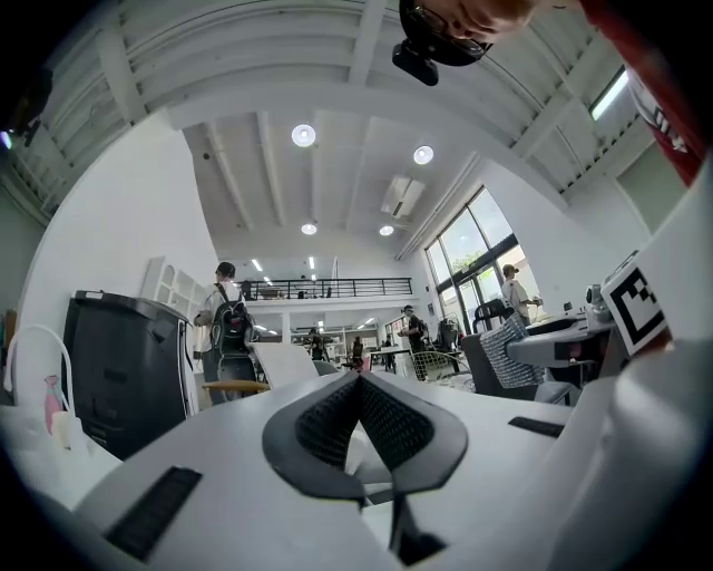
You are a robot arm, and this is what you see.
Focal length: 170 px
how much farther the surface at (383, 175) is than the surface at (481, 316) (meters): 3.28
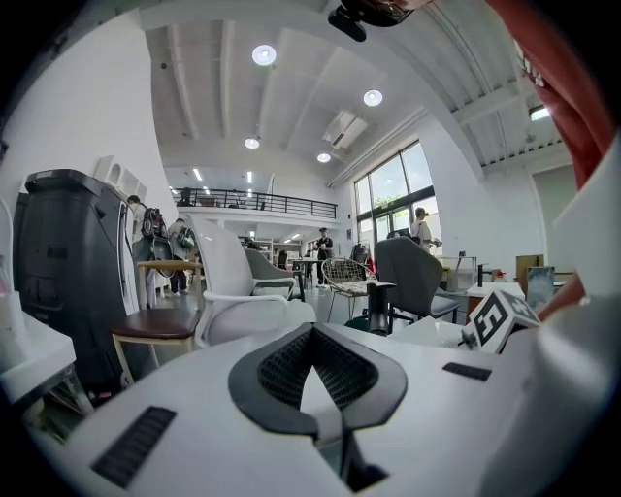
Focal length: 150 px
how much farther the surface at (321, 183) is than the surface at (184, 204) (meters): 1.88
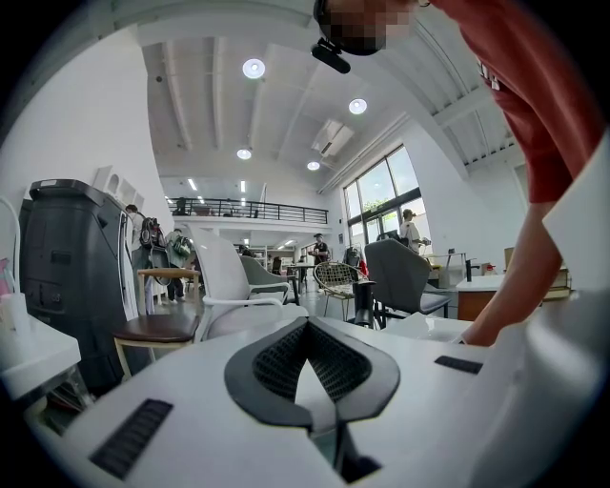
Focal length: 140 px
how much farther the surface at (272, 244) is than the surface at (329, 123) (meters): 3.73
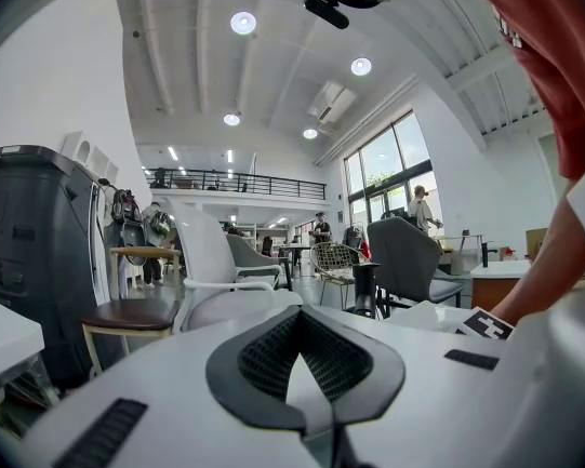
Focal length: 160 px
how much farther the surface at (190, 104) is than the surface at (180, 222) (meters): 4.03
